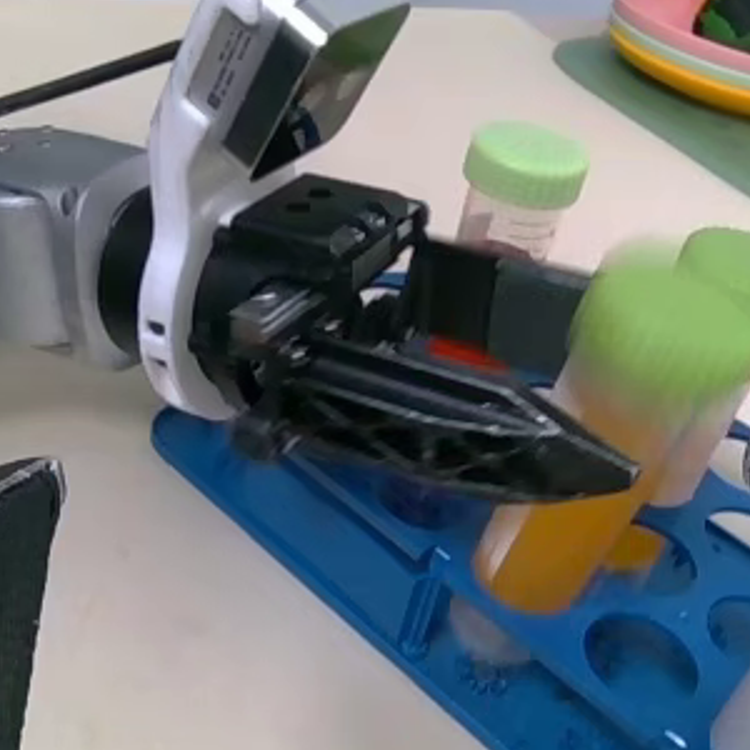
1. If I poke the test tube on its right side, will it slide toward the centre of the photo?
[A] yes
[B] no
[A] yes
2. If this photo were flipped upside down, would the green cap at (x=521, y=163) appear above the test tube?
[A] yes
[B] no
[B] no
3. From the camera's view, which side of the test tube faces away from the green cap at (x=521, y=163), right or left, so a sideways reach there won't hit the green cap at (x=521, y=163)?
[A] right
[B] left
[A] right
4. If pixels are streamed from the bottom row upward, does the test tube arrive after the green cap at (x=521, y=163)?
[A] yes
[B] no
[B] no
